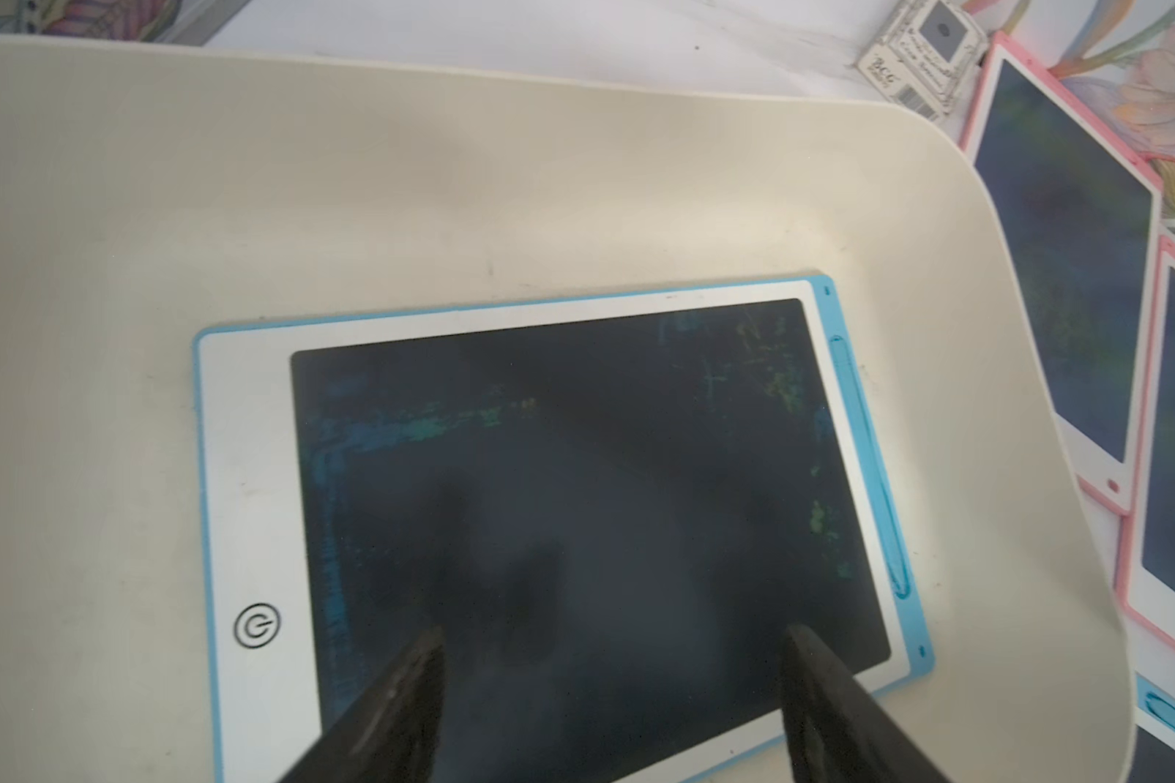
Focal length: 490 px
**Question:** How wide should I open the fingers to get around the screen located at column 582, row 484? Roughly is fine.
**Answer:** 9 inches

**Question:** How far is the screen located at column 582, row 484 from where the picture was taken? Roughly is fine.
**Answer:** 8 inches

